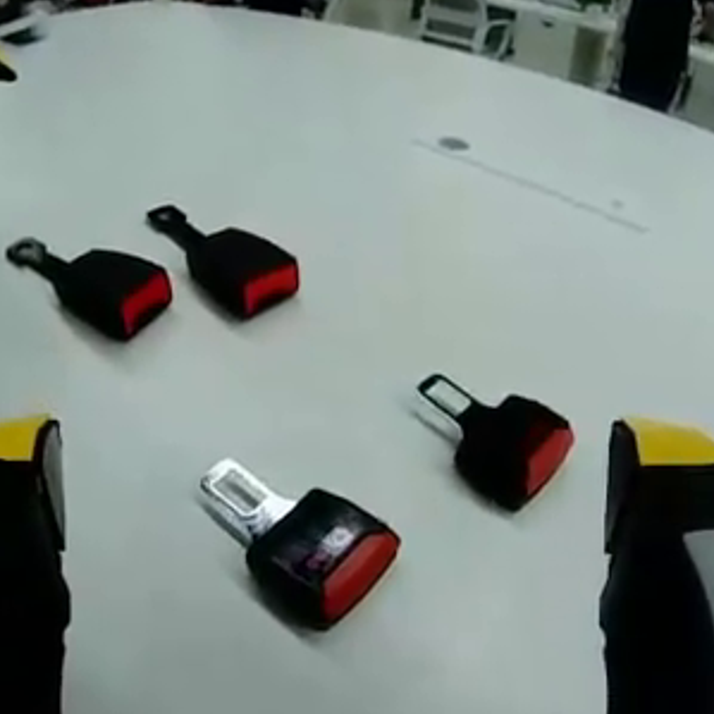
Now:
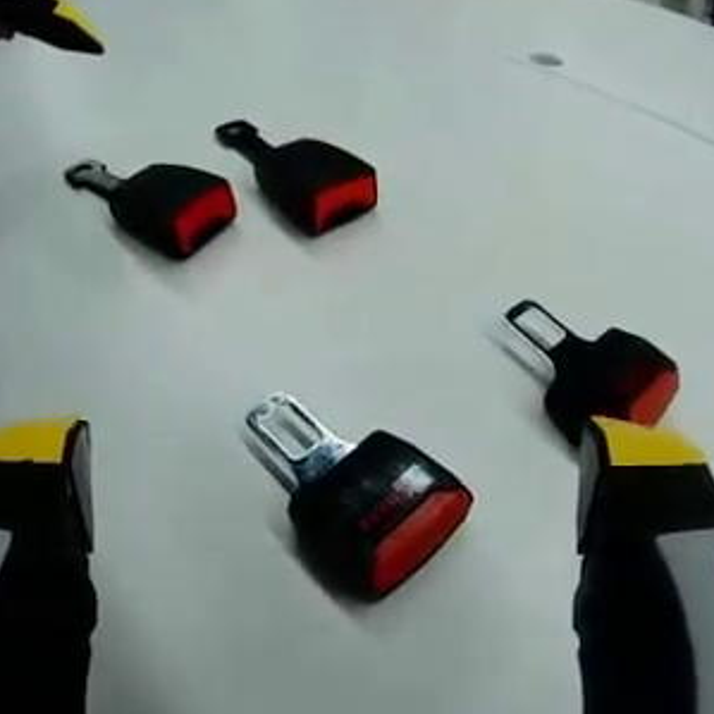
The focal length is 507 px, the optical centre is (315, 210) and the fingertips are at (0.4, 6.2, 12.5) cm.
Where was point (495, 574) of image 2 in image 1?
[420, 609]
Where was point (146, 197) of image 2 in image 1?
[90, 280]
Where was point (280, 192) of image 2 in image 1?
[211, 278]
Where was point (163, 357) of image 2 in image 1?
[115, 429]
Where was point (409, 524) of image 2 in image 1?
[350, 562]
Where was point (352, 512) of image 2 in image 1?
[300, 555]
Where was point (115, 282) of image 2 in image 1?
[62, 360]
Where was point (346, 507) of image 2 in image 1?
[294, 551]
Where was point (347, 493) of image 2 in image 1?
[294, 540]
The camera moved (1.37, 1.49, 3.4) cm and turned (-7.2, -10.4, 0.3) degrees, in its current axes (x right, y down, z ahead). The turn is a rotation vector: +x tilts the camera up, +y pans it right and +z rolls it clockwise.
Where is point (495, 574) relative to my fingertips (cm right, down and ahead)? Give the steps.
Same point in image 1: (420, 609)
Lens distortion: too large to triangulate
Depth by eye ≈ 14.1 cm
Right of the camera ≈ 6.6 cm
Down from the camera ≈ 13.3 cm
From the fingertips = (right, down, depth) − fingertips = (6.6, 13.3, 14.1) − (0.4, 6.2, 12.5) = (6.2, 7.1, 1.6) cm
Between the fingers? no
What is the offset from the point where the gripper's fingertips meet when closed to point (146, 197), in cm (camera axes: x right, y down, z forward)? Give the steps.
Same point in image 1: (90, 280)
Lens distortion: too large to triangulate
Depth by eye ≈ 29.4 cm
Right of the camera ≈ -10.2 cm
Down from the camera ≈ -0.8 cm
From the fingertips = (right, down, depth) − fingertips = (-10.2, -0.8, 29.4) − (0.4, 6.2, 12.5) = (-10.6, -7.0, 16.9) cm
Between the fingers? no
